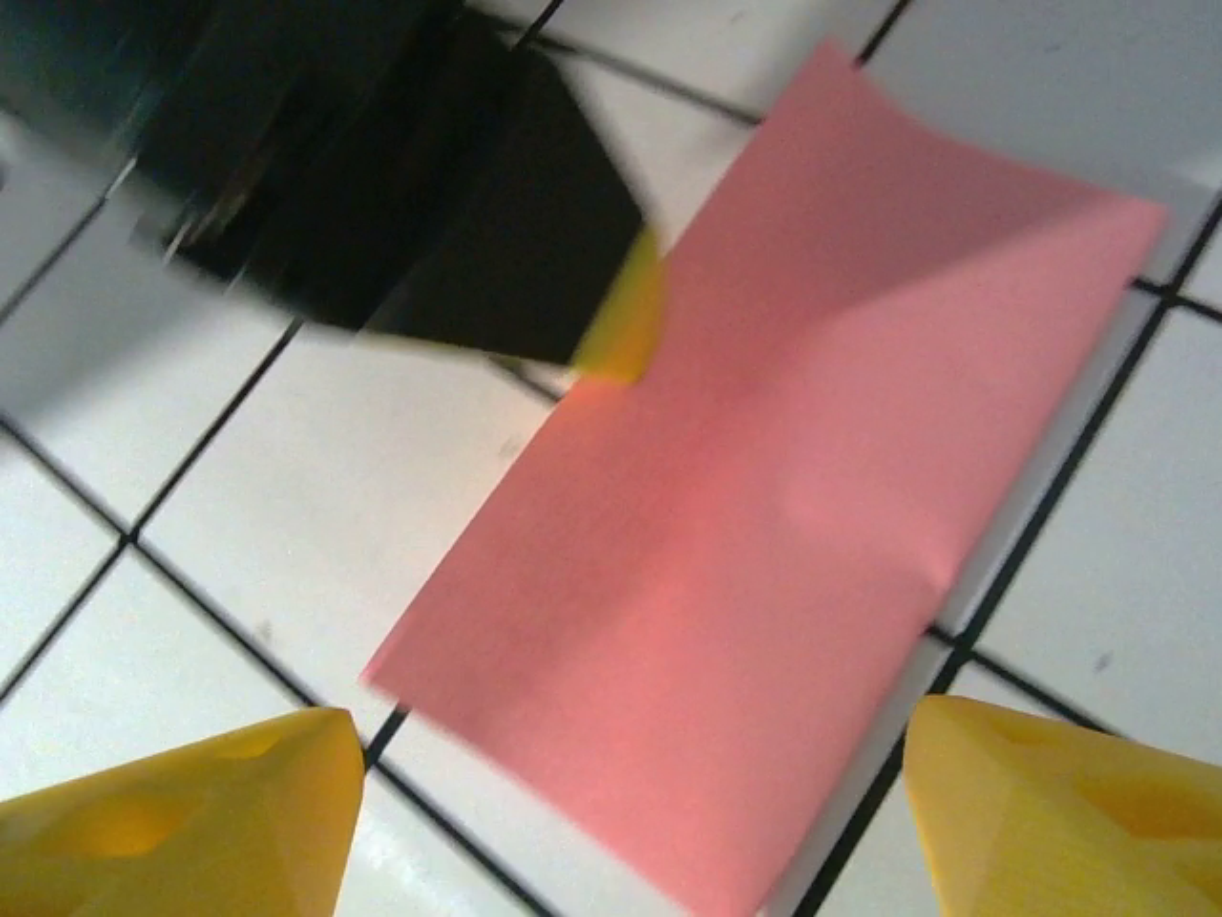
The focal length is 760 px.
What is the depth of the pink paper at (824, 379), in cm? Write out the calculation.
Physical size ≈ 19.8 cm
Edge pixels: (554, 803), (971, 150)
Size in the image = √((971 - 554)² + (803 - 150)²) = 775 px
Depth = focal length · physical size / size in the image = 760 · 19.8 / 775 = 19.4 cm
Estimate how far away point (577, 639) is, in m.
0.182
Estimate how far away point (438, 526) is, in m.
0.199
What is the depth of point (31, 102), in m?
0.097
